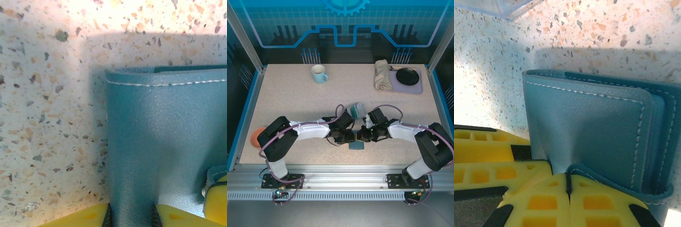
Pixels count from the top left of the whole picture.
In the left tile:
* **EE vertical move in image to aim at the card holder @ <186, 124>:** up
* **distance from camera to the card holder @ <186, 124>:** 3 in
